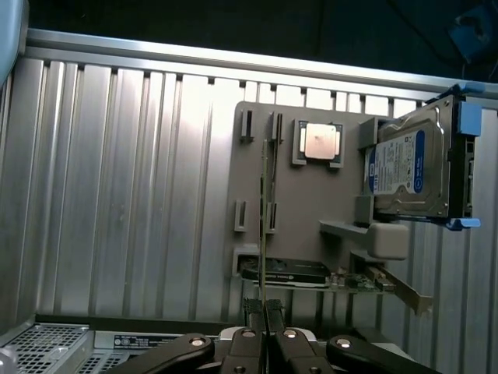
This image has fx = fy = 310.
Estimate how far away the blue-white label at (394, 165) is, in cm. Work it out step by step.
True span ≈ 5.6 cm
Opposite edges: (394, 139), (394, 192)
Span in pixels = 192 - 139 = 53 px
Depth = focal length * true span / span in pixels = 310 * 5.6 / 53 = 32.8 cm
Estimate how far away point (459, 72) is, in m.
1.35
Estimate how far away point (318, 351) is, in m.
0.10
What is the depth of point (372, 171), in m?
0.36
